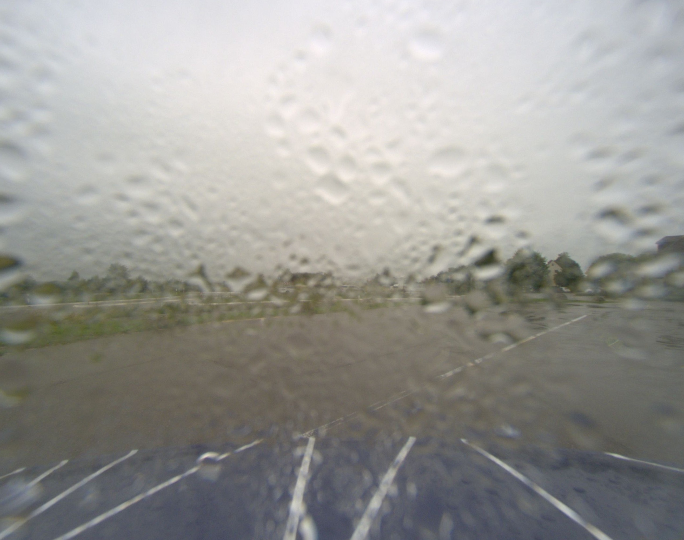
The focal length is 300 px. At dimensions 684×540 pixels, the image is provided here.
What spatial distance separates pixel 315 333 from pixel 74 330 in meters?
7.38

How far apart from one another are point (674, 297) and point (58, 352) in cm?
5586

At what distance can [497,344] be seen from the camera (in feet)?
27.1

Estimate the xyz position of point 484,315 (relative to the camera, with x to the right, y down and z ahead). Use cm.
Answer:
(695, 229, 1536)

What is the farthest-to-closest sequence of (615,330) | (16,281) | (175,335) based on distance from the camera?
(16,281)
(615,330)
(175,335)

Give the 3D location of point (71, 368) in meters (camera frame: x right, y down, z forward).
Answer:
(-5.06, 1.84, 4.97)

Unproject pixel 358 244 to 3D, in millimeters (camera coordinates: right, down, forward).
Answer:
(1650, -2724, 32919)

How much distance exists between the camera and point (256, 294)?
4014 cm

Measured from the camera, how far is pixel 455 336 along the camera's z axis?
30.5 feet

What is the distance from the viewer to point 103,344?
709 cm

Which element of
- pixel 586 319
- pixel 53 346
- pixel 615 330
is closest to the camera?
pixel 53 346

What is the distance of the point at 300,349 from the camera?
23.7ft

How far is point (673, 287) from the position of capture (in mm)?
41136

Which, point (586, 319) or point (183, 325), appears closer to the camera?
point (183, 325)

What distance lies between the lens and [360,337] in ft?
28.7

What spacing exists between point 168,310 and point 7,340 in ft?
52.3

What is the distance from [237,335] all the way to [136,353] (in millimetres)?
2975

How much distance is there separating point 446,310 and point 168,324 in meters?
14.2

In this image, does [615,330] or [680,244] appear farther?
[680,244]

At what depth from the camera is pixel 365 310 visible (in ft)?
54.5

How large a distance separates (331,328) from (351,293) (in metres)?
36.5

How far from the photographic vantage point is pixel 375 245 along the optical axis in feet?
108

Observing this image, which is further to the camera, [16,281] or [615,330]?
[16,281]
